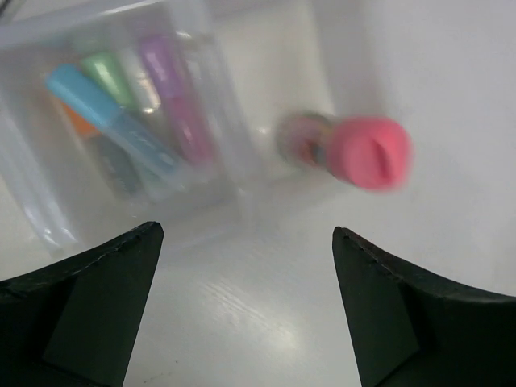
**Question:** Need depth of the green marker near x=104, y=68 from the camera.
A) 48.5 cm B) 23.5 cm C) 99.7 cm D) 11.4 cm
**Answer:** B

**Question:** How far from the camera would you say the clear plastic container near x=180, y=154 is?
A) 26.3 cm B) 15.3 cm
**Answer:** A

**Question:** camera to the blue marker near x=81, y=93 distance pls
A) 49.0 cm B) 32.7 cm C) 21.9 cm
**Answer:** C

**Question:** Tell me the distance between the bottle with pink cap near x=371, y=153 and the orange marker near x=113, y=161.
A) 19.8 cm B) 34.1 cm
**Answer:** A

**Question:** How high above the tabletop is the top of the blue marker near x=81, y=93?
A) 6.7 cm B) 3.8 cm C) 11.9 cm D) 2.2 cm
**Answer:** B

